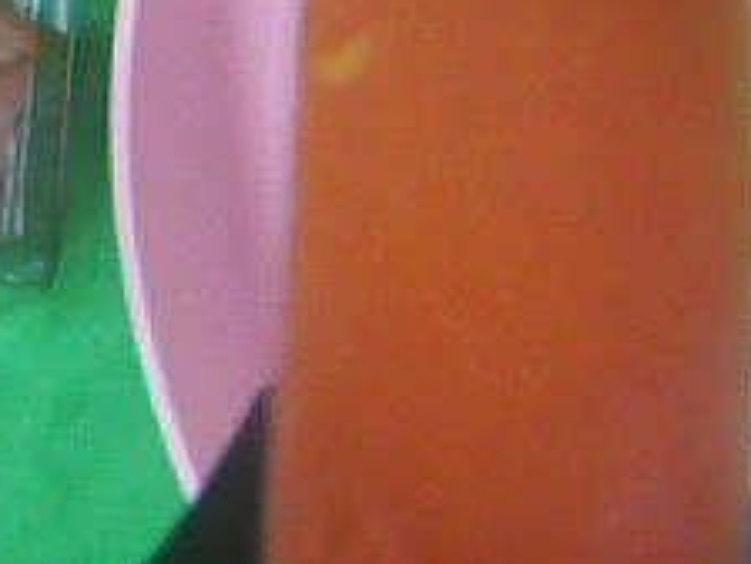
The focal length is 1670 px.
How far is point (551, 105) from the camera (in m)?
0.068
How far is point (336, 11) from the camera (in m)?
0.069
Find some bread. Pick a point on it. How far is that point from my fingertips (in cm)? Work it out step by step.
Where the fingertips would meet: at (446, 504), depth ≈ 12.0 cm
Bread: at (504, 488), depth ≈ 6.5 cm
Ahead = object depth - fingertip depth = 6.5 - 12.0 = -5.5 cm
Right of the fingertips ≈ 0.2 cm
Down from the fingertips ≈ -1.5 cm
Total distance = √(ahead² + right² + down²) = √((-5.5)² + 0.2² + (-1.5)²) = 5.7 cm
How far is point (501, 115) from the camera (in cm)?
6.8
